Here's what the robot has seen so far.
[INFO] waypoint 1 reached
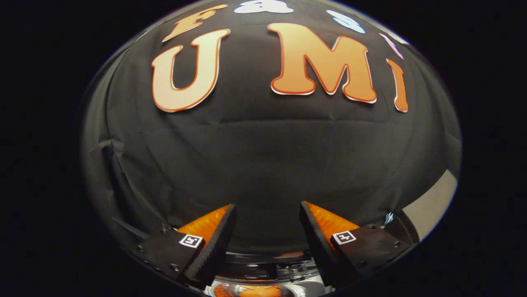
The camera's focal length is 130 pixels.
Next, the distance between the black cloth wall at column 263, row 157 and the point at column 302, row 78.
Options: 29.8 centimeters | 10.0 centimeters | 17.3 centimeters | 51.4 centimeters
29.8 centimeters

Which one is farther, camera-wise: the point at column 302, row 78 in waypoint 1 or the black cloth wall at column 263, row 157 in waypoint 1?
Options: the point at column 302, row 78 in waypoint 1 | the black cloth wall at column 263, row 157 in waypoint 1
the black cloth wall at column 263, row 157 in waypoint 1

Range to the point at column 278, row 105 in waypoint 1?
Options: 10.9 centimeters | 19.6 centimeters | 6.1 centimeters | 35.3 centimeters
35.3 centimeters

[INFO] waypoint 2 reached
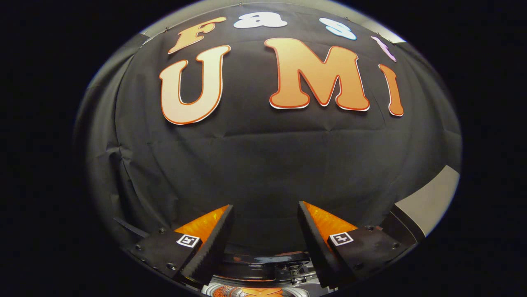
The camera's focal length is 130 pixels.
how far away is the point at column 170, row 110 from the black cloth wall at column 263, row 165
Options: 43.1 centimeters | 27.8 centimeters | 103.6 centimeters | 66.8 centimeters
43.1 centimeters

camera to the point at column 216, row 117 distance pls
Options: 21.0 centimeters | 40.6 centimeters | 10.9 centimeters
40.6 centimeters

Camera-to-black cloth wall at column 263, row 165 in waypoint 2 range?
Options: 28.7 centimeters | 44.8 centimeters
44.8 centimeters

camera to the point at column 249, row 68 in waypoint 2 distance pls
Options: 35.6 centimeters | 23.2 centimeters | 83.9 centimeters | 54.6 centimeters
35.6 centimeters

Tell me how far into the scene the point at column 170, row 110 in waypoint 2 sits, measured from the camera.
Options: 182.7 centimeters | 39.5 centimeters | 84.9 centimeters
39.5 centimeters

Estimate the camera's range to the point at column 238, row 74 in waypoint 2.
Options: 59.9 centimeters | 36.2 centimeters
36.2 centimeters

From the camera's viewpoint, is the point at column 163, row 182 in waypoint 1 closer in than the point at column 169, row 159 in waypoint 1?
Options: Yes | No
No

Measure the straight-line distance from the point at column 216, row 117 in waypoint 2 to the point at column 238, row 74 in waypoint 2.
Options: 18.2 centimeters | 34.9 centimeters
18.2 centimeters

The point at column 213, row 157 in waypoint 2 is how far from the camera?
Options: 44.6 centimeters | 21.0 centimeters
44.6 centimeters

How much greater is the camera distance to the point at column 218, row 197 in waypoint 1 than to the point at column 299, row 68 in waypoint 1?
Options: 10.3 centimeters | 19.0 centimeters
19.0 centimeters

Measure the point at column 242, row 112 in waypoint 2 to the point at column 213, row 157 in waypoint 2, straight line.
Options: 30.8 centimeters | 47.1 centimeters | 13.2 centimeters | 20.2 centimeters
20.2 centimeters

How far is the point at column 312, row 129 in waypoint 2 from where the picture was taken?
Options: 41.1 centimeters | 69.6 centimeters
41.1 centimeters

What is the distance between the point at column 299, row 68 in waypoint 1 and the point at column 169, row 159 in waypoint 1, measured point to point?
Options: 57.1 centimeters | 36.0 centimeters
57.1 centimeters

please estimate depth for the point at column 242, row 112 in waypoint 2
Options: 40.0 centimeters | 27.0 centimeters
40.0 centimeters

